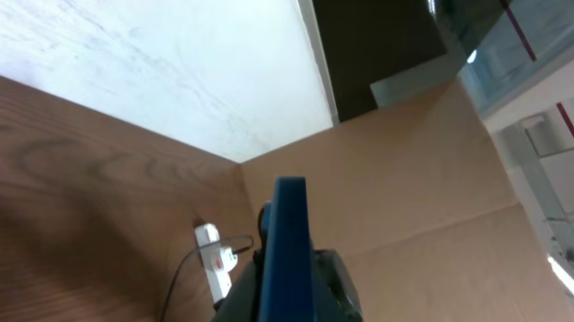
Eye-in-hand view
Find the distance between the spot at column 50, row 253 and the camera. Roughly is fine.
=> 36 cm
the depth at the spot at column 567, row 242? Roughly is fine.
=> 265 cm
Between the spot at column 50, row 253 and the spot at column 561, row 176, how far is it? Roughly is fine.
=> 344 cm
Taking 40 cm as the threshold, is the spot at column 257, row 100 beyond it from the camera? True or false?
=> True
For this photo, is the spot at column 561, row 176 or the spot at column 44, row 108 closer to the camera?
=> The spot at column 44, row 108
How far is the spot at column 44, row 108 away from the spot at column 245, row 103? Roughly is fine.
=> 35 cm
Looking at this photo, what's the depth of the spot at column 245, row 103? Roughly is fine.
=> 68 cm
